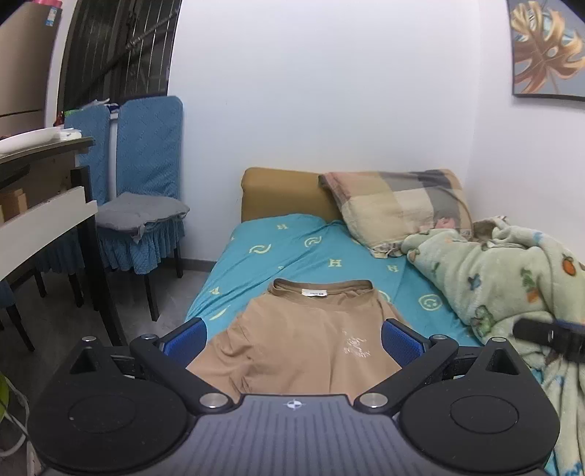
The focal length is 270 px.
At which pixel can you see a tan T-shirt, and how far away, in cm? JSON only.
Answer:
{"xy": [304, 337], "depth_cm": 46.0}

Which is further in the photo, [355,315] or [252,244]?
[252,244]

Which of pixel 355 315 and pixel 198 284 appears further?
pixel 198 284

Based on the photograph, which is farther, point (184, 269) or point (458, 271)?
point (184, 269)

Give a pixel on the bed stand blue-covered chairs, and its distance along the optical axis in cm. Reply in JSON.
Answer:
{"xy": [146, 205], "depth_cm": 98.7}

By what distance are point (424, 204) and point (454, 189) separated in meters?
0.220

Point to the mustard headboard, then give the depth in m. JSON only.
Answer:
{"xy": [282, 194], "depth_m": 1.090}

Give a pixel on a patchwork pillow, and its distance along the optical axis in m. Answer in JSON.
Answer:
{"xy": [399, 205], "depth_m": 0.976}

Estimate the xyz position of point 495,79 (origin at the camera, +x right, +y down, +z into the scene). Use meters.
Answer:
(0.980, -0.855, 0.837)

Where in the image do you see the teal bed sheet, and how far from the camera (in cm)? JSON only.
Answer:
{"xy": [293, 245], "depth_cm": 84.5}

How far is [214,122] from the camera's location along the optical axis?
1102 millimetres

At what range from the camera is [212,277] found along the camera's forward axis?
2.148 feet

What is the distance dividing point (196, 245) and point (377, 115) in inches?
43.18

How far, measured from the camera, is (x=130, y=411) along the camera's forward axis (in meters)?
0.048

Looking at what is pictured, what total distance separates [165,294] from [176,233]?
0.298 metres

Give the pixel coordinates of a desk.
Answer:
[44,198]

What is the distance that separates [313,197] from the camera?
108.6cm

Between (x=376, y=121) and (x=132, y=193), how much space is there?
1.210 metres

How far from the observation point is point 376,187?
101.0 cm

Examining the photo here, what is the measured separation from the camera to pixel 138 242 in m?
0.855

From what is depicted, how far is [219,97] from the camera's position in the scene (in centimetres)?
105.6

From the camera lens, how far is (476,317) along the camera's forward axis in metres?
0.512

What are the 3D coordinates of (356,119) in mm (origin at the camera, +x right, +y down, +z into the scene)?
(279, -613, 1100)
